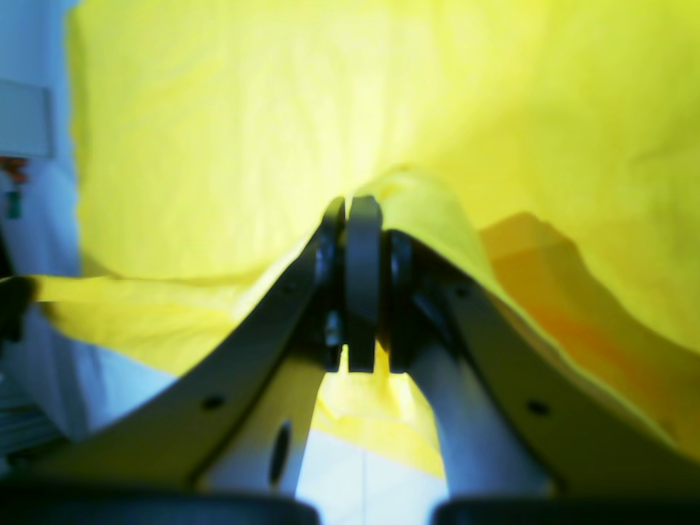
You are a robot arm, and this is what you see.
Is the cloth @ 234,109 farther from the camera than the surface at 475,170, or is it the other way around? The cloth @ 234,109
